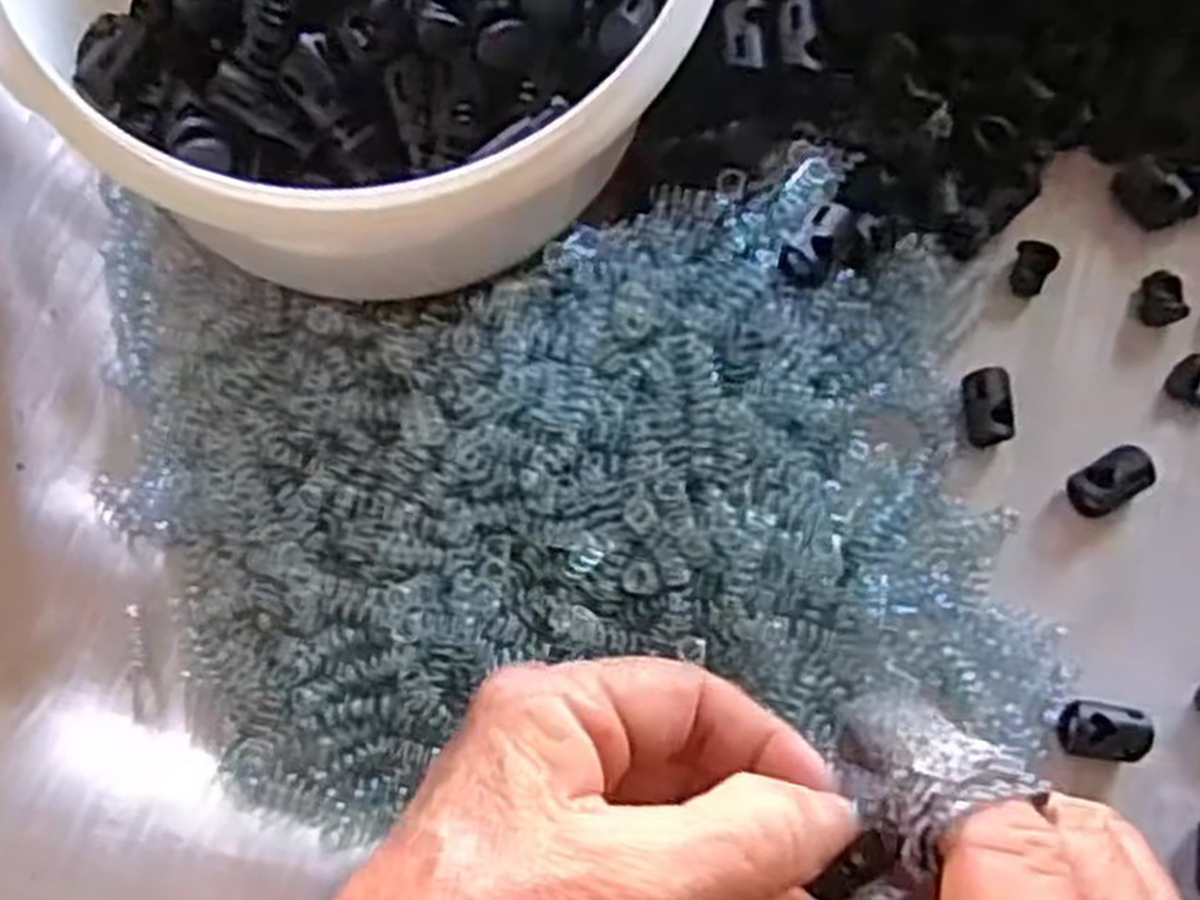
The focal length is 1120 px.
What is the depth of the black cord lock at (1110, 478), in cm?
29.8
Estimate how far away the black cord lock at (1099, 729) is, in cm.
28.7
